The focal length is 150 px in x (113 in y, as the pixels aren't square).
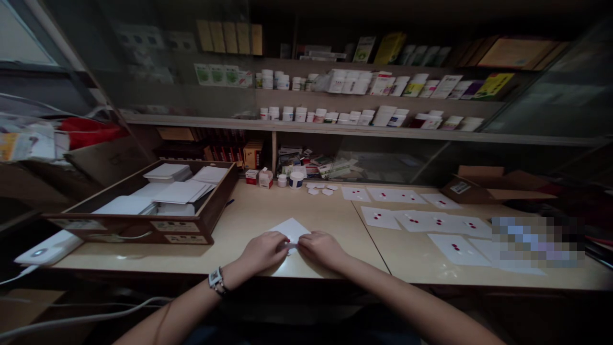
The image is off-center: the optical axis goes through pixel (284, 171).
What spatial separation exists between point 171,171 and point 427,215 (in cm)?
91.7

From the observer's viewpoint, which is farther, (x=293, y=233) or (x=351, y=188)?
(x=351, y=188)

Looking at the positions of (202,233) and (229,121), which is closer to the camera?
(202,233)

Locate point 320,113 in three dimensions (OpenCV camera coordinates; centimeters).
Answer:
(11.7, -25.2, 49.7)

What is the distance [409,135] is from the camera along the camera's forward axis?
0.503 meters

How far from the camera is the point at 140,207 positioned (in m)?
0.400

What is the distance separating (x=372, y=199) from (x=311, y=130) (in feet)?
1.378

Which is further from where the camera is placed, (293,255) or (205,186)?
(205,186)

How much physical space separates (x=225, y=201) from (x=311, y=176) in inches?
14.94

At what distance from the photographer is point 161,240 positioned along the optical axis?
1.218 feet

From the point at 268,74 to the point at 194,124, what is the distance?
0.311 metres

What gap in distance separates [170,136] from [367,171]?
0.909 meters

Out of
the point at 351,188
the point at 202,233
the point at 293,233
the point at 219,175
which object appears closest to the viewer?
the point at 202,233

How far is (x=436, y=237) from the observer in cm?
44.7

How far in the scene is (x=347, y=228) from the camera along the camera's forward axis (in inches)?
17.76

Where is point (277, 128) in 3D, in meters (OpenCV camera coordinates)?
(-0.026, -0.182, 0.489)

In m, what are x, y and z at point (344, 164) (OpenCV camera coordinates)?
(0.250, -0.039, 0.638)

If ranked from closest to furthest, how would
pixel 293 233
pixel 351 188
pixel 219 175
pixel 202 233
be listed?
pixel 202 233 < pixel 293 233 < pixel 219 175 < pixel 351 188

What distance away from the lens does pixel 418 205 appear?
57.2 centimetres

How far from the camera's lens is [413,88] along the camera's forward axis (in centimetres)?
49.0

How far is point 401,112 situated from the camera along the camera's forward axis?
1.587 ft

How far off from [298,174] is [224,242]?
35.8 centimetres

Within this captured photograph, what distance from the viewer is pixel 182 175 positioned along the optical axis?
1.888ft
